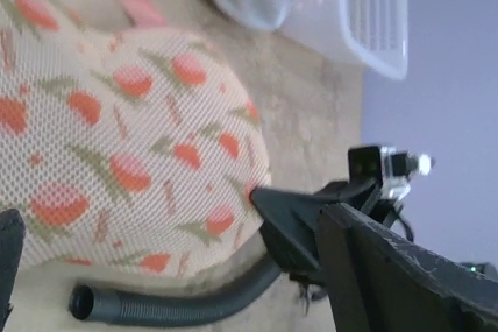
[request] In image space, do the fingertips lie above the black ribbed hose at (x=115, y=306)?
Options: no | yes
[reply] yes
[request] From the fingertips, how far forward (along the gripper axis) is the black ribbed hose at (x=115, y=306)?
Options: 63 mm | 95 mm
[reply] 63 mm
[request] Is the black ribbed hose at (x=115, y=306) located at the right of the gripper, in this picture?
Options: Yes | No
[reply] No
